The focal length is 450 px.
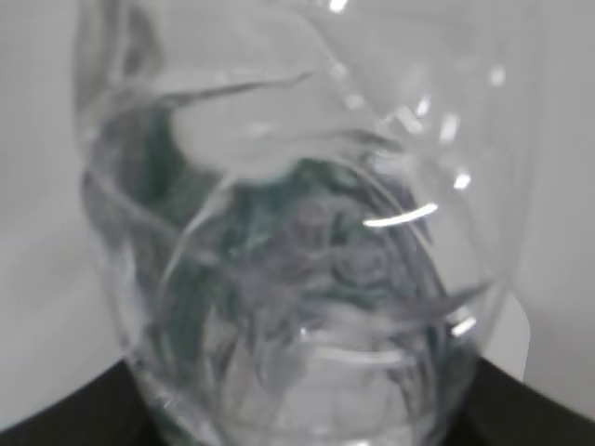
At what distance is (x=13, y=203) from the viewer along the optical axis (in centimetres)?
24.6

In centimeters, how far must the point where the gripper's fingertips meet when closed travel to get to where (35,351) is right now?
17.2

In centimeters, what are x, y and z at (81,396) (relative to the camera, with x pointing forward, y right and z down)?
(7.1, -3.4, 3.0)

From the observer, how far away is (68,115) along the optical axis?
28.6cm

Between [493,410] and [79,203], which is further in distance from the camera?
[79,203]

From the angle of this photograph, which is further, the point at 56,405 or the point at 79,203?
the point at 79,203

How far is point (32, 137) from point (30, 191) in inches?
1.39

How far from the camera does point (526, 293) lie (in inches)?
20.67

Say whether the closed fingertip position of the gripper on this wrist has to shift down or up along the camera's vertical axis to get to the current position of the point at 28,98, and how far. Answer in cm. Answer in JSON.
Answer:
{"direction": "up", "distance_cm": 9.0}

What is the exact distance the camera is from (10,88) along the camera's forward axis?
27.0 cm

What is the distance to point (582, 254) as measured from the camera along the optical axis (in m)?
0.47

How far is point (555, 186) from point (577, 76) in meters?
0.11

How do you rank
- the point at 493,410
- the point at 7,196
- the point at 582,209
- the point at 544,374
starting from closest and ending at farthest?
the point at 493,410 < the point at 7,196 < the point at 582,209 < the point at 544,374

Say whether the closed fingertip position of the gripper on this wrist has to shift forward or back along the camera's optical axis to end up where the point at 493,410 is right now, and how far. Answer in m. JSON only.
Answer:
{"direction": "back", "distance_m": 0.055}

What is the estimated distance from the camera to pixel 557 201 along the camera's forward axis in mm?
462

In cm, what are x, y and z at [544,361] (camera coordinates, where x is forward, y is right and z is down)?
(55.1, 29.3, 18.7)

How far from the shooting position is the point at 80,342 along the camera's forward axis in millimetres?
240

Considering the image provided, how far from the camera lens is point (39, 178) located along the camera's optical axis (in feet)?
0.85

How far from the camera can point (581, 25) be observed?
0.38m

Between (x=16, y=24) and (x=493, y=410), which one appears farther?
(x=16, y=24)

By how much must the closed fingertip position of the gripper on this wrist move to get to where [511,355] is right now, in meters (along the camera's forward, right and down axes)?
(0.379, 0.232, 0.137)

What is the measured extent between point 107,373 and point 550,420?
6.9 centimetres

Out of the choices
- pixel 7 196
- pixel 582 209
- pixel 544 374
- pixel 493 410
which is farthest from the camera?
pixel 544 374

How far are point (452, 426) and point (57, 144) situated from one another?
274mm

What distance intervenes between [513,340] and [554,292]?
0.229 feet

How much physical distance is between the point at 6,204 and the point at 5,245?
2.3cm

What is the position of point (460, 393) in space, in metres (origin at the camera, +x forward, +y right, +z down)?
(0.072, 0.025, 0.029)
